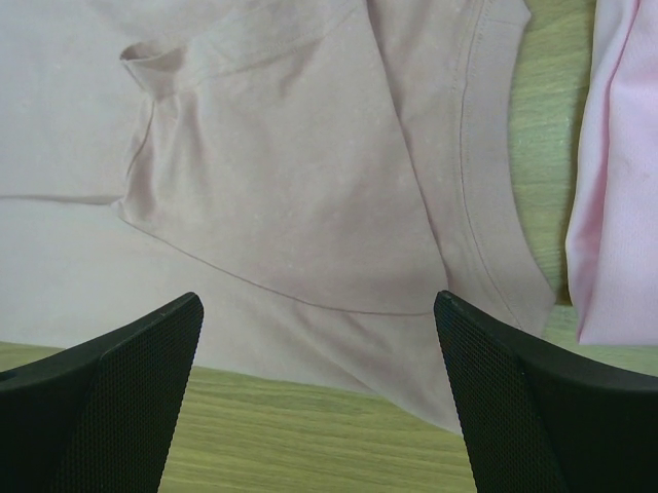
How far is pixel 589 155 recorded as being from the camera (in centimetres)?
17.5

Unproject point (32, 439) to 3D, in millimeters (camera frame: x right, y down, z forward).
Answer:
(-50, 32, 67)

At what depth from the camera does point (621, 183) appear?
160 mm

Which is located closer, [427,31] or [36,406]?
[36,406]

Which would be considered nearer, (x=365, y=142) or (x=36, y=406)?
(x=36, y=406)

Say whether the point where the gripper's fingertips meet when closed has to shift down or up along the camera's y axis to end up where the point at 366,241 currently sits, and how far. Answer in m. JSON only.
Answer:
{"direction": "up", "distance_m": 0.023}

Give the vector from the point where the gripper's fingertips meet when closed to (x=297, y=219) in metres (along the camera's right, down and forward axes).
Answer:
(-0.014, -0.037, 0.091)

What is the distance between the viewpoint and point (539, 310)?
202 millimetres

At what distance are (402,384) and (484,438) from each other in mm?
133

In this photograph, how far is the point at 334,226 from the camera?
0.764 ft

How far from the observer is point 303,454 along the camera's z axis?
263mm

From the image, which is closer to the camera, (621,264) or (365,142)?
(621,264)

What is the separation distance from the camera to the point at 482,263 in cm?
20.8

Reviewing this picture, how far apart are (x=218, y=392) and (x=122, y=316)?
94mm

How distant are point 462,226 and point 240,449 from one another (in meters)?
0.214

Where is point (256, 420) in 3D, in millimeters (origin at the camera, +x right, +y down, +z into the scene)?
(-51, 117, 272)

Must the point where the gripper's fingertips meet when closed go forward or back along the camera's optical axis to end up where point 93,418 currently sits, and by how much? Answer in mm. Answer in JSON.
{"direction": "back", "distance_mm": 66}

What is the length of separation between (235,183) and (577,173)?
7.33 inches

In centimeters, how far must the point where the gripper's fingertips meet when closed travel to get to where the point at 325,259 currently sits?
9.0

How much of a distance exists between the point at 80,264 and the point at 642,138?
354mm

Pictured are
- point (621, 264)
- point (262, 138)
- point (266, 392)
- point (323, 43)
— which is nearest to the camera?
point (621, 264)

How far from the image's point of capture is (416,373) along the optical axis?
229 mm

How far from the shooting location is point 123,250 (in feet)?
0.952

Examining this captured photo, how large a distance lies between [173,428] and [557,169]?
0.194 meters

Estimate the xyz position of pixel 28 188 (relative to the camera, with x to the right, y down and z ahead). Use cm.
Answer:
(-24.0, -4.8, 31.5)

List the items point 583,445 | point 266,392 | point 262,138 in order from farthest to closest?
1. point 266,392
2. point 262,138
3. point 583,445

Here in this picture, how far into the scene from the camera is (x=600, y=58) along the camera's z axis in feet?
0.551
